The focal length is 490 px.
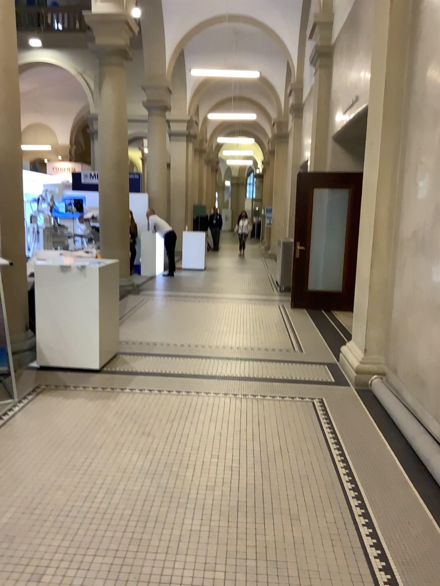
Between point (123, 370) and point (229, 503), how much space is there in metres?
2.15

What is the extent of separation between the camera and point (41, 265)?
4500mm

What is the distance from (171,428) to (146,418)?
9.2 inches

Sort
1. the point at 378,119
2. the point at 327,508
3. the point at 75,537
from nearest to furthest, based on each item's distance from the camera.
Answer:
the point at 75,537 → the point at 327,508 → the point at 378,119

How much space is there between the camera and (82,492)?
2543mm

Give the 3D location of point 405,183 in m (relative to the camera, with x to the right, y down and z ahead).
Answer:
(1.49, -0.83, 3.91)

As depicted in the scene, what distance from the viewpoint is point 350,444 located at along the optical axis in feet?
10.4

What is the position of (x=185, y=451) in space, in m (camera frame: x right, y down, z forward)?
(-0.21, 1.01, 3.01)

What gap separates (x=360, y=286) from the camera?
457 cm

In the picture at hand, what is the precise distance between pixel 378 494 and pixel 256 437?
2.84ft

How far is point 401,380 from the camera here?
3.88 metres

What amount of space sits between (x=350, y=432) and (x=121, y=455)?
5.04 feet

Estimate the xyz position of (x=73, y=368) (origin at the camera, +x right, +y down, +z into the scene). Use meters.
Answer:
(-1.34, 0.75, 4.49)

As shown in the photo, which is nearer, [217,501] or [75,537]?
[75,537]

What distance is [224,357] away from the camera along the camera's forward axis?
4.81 m

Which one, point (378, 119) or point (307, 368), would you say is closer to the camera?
point (378, 119)

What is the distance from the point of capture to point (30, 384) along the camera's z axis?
396 centimetres

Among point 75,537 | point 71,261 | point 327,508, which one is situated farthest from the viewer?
point 71,261

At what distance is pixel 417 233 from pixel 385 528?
2.17 metres

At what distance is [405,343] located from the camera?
12.5 ft

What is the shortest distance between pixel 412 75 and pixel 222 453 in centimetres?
312

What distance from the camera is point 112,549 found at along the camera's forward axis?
2.14m
